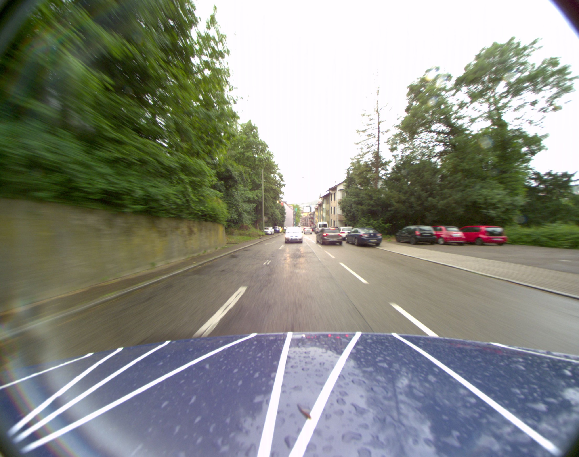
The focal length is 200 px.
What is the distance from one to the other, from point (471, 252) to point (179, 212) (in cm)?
1561

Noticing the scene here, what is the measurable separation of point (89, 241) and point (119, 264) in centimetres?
116

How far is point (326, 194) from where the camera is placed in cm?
4928

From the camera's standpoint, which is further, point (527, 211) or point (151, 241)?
point (527, 211)

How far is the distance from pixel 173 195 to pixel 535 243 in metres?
23.6

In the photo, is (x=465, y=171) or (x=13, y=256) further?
(x=465, y=171)

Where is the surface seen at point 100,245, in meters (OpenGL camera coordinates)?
(-5.33, -0.41, -5.71)

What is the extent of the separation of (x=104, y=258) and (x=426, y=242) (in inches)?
730

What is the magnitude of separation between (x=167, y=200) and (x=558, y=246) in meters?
23.6

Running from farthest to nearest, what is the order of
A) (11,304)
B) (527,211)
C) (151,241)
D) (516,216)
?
(527,211), (516,216), (151,241), (11,304)

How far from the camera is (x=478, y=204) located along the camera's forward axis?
21859 mm

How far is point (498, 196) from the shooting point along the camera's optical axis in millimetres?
18900

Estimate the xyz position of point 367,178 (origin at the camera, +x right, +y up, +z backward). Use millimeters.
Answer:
(11087, 7560, -29345)

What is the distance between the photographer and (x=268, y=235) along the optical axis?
33804mm

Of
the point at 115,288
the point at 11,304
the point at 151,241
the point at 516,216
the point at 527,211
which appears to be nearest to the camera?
the point at 11,304

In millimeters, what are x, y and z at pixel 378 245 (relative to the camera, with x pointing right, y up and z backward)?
(6801, -1140, -15739)

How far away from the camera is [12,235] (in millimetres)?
3962

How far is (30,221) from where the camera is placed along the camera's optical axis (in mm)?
4246

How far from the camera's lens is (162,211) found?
7543 millimetres

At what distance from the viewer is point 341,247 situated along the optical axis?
15511 mm

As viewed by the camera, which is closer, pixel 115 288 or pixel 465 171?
pixel 115 288

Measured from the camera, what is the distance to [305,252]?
41.6 feet

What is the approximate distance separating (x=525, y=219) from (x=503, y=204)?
567 cm
